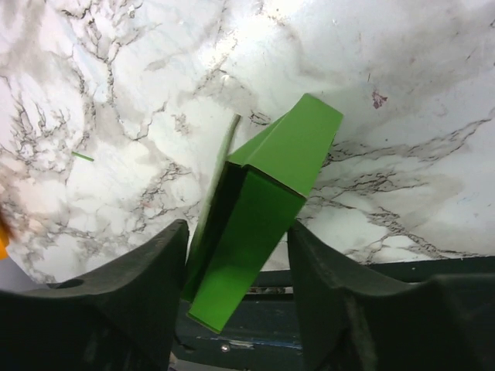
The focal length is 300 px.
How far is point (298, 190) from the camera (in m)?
0.111
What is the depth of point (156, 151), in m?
0.242
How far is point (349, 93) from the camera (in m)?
0.157
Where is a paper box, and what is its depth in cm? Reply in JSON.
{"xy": [255, 233], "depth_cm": 12.4}
